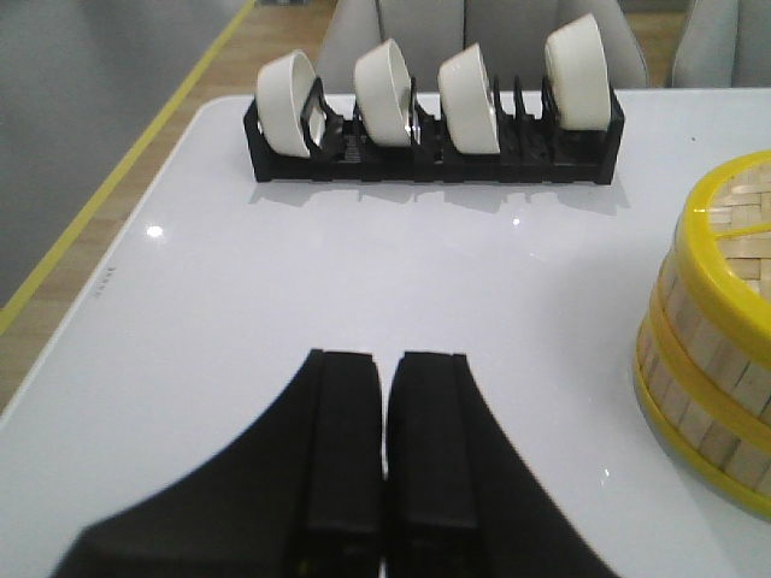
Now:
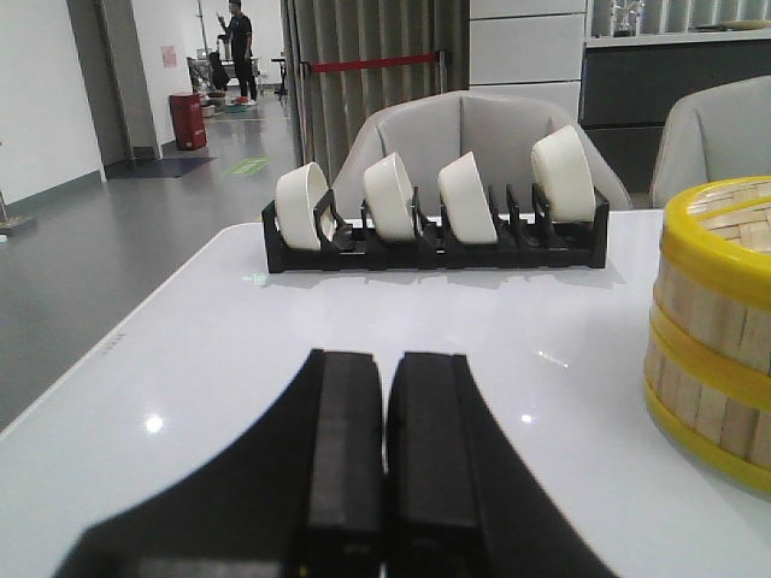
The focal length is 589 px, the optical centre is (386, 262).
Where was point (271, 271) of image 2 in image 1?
[259, 179]
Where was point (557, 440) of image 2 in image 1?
[544, 423]
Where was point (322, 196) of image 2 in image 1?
[309, 91]
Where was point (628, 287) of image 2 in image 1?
[632, 213]
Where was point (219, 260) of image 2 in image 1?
[202, 158]
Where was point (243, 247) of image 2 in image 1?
[226, 141]
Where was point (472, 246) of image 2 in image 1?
[473, 157]
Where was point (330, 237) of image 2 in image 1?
[319, 139]
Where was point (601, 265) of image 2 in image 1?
[607, 181]
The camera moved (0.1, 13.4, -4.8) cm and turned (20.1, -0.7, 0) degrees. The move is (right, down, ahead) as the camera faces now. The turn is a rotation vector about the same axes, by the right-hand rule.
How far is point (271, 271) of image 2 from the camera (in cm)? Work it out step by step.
In image 1: (259, 179)
Lens distortion: small
With the camera's turn undone = (259, 179) rotated by (-20.1, 0.7, 0) degrees = (265, 388)
Parallax in y = 388 − 271 = 117 px
Pixels from centre = 388 − 262 = 126 px
Depth = (focal length × move down − pixels from centre × move ahead) / parallax = (589 × 13.4 − 126 × (-4.8)) / 117 = (7892.6 − (-604.8)) / 117 = 8497.4 / 117 = 72.6 cm
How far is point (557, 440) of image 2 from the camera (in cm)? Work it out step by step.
In image 1: (544, 423)
Lens distortion: small
With the camera's turn undone = (544, 423) rotated by (-20.1, 0.7, 0) degrees = (582, 682)
Parallax in y = 682 − 440 = 242 px
Pixels from centre = 682 − 262 = 420 px
Depth = (focal length × move down − pixels from centre × move ahead) / parallax = (589 × 13.4 − 420 × (-4.8)) / 242 = (7892.6 − (-2016)) / 242 = 9908.6 / 242 = 40.9 cm
